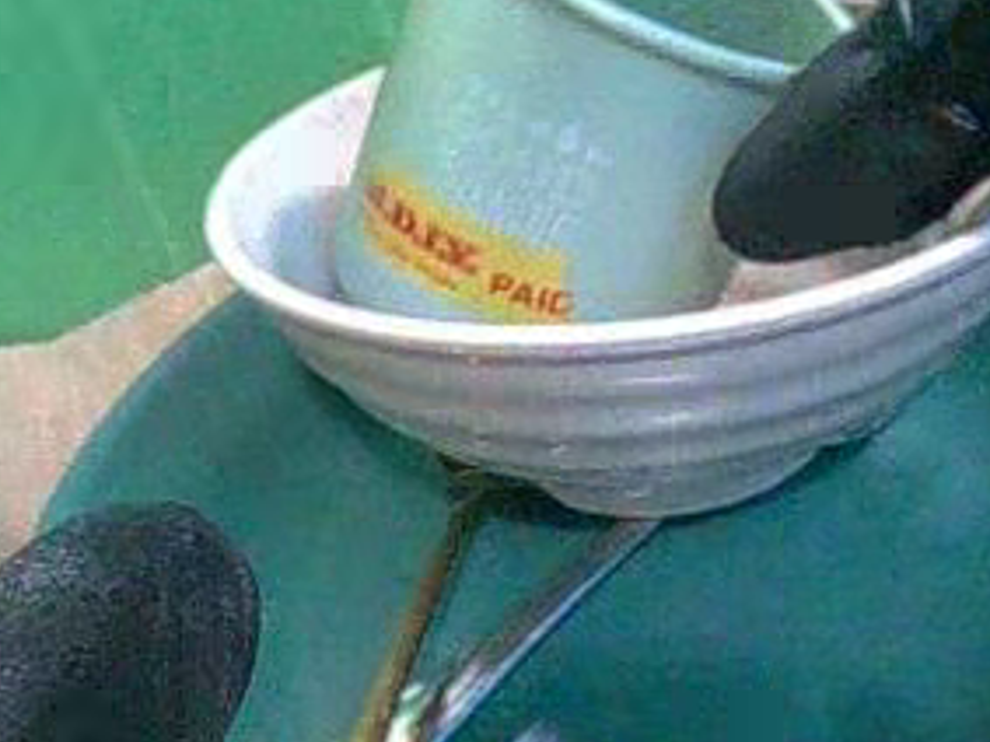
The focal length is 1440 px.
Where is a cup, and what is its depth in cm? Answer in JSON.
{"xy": [596, 43], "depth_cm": 21.4}
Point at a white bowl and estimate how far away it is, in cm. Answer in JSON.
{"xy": [673, 414], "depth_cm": 20.9}
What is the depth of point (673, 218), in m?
0.233
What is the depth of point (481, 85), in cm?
22.6
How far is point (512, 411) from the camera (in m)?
0.209
